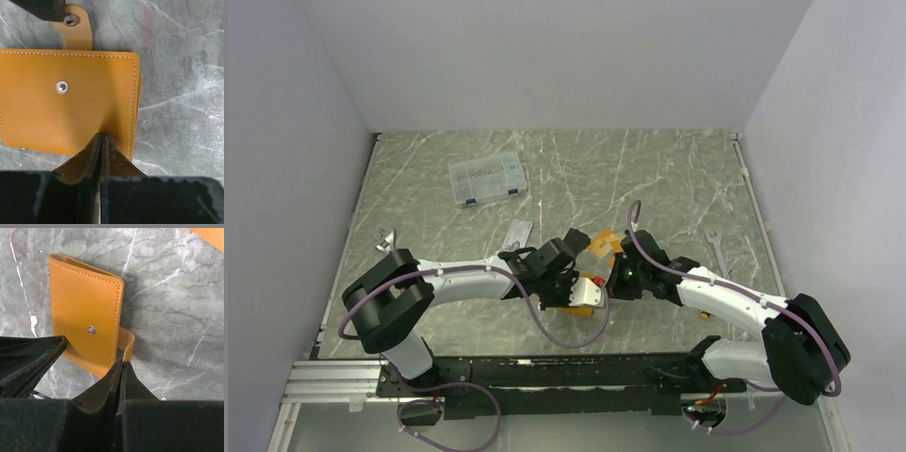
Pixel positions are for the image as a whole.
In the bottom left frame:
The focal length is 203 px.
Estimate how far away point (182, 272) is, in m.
0.136
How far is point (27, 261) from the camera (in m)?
0.204
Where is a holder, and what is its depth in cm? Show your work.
Location: (85, 312)
Edges: (87, 264), (97, 376)
Size in the image = sqrt((97 - 87)^2 + (376 - 264)^2) = 112 px
Physical size ≈ 10.5 cm
Distance from the camera = focal length * physical size / size in the image = 203 * 10.5 / 112 = 19.0 cm
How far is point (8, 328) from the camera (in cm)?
28.0
